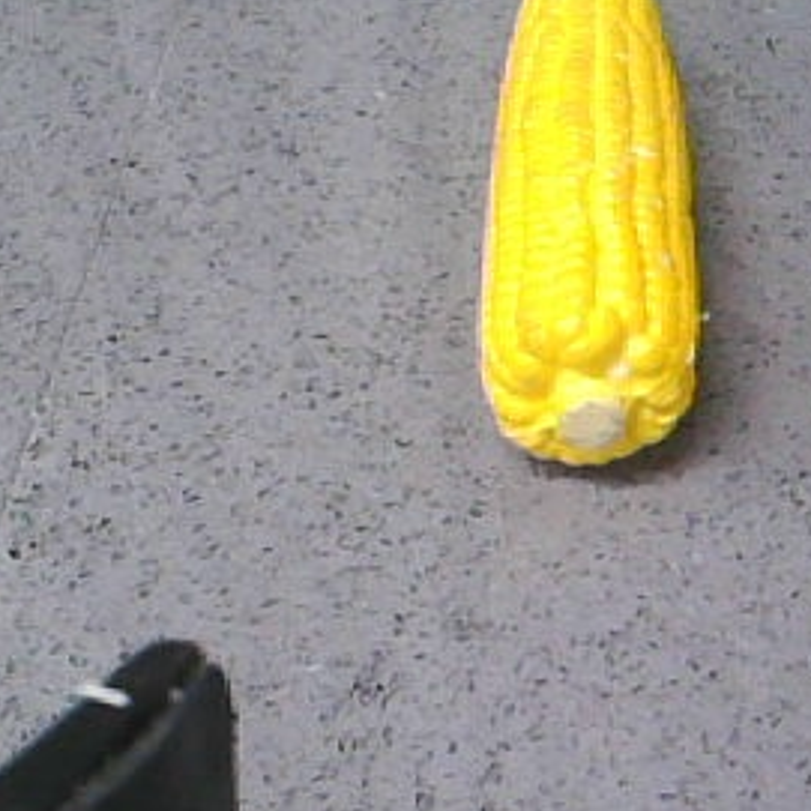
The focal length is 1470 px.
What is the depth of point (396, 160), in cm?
39.2
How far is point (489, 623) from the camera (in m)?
0.30
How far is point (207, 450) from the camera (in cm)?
32.9
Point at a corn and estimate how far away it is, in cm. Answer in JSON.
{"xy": [591, 276], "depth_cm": 29.9}
